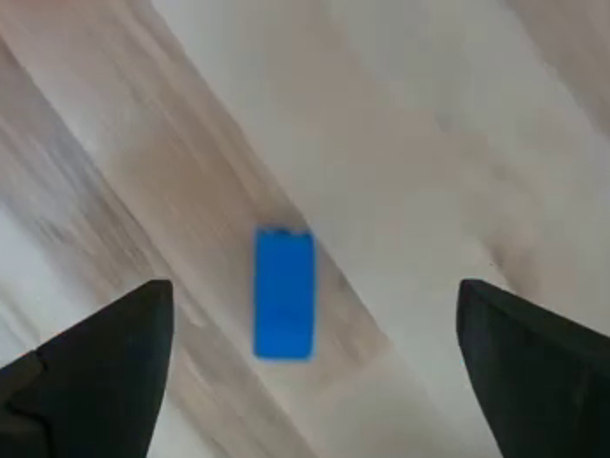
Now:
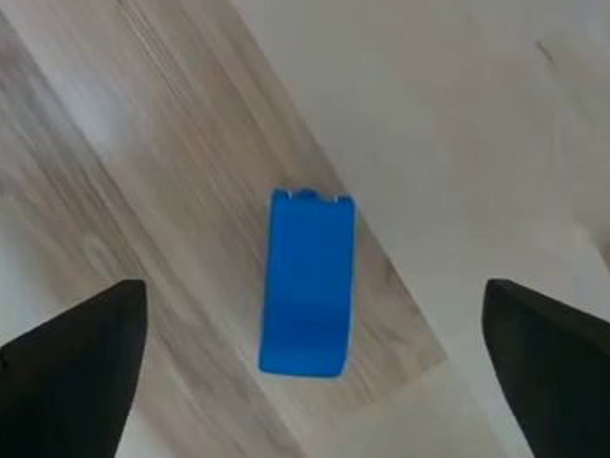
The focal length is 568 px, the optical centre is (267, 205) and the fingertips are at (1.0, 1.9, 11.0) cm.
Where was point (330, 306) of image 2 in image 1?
[300, 310]
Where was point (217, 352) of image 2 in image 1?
[221, 346]
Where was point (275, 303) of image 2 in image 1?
[262, 310]
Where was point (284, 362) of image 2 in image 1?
[270, 352]
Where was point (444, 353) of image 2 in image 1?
[388, 340]
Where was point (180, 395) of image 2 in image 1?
[195, 380]
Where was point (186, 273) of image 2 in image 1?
[195, 290]
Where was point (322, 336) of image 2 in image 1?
[296, 332]
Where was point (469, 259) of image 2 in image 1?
[400, 264]
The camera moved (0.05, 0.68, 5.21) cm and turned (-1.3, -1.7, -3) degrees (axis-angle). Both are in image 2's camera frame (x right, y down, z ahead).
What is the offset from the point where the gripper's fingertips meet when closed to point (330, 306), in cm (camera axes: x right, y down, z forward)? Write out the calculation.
Same point in image 1: (300, 310)
Lens distortion: small
With the camera's turn undone = (300, 310) rotated by (1.3, 1.7, 3) degrees = (312, 299)
Disparity in x = 312 - 330 = -18 px
Pixels from centre = 312 - 267 = 45 px
Depth = (focal length × move right - pixels from centre × move ahead) / disparity = (568 × 0.05 - 45 × 5.21) / (-18) = (28.4 - 234.45) / (-18) = -206.05 / (-18) = 11.4 cm
Right of the camera = (x - centre x) × depth / focal length = (330 - 267) × 11.4 / 568 = 1.3 cm
Down from the camera = (y - centre y) × depth / focal length = (306 - 205) × 11.4 / 568 = 2.0 cm
Offset = (right, down, depth) - fingertips = (1.3, 2.0, 11.4) - (1.0, 1.9, 11.0) = (0.3, 0.1, 0.4) cm
Between the fingers? yes
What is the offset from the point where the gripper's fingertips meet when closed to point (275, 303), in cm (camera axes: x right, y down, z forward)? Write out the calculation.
Same point in image 1: (262, 310)
Lens distortion: small
With the camera's turn undone = (262, 310) rotated by (1.3, 1.7, 3) degrees = (274, 297)
Disparity in y = 297 - 303 = -6 px, too small to triangulate
Estimated depth ≈ 11.5 cm
Right of the camera = (x - centre x) × depth / focal length = (275 - 267) × 11.5 / 568 = 0.2 cm
Down from the camera = (y - centre y) × depth / focal length = (303 - 205) × 11.5 / 568 = 2.0 cm
Offset = (right, down, depth) - fingertips = (0.2, 2.0, 11.5) - (1.0, 1.9, 11.0) = (-0.8, 0.1, 0.5) cm
Between the fingers? yes
